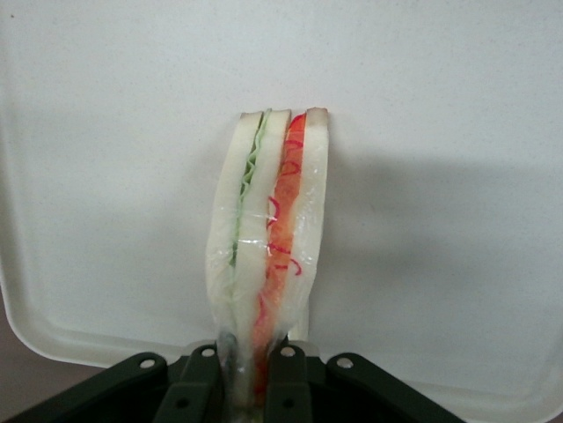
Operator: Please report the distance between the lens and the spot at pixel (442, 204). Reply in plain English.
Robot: From the lens, the spot at pixel (442, 204) is about 19.5 cm away.
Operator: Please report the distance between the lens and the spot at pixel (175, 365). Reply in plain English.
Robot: From the lens, the spot at pixel (175, 365) is about 11.9 cm away.
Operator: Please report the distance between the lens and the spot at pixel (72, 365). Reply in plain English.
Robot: From the lens, the spot at pixel (72, 365) is about 25.9 cm away.
